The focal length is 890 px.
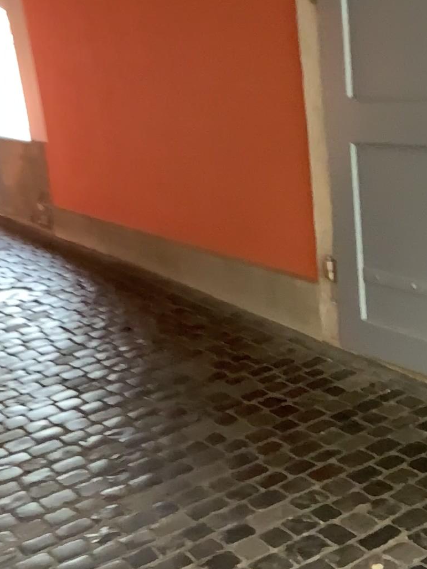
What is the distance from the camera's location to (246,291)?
4.21 metres

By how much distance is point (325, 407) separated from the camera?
10.3ft

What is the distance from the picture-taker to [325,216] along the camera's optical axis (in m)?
3.57

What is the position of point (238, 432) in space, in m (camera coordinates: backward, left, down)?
(-3.05, -0.09, 0.51)

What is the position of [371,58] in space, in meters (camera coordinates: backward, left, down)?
(-3.12, -0.55, -0.79)

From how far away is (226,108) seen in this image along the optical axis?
4.03 m

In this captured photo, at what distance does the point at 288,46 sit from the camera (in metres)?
3.56

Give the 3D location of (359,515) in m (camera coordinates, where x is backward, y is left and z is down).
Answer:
(-2.48, -0.41, 0.66)

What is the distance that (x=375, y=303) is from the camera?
341 cm

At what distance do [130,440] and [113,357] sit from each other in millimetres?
804

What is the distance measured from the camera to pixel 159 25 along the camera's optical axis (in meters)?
4.35

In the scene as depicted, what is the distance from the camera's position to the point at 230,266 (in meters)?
4.32

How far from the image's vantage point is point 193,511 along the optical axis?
2.60 metres
